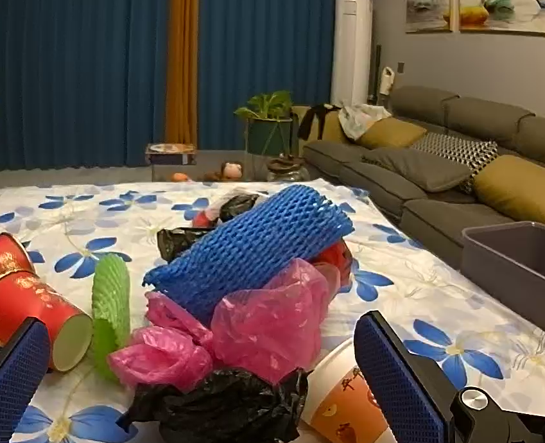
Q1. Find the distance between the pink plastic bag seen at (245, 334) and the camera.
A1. About 245 mm.

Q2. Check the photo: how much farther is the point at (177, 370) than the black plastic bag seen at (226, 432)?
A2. By about 54 mm.

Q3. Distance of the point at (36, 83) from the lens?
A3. 2629 mm or so.

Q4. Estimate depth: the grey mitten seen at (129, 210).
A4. The camera can't see the grey mitten from here.

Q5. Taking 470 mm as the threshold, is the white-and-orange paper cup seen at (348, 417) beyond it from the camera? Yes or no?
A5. No.

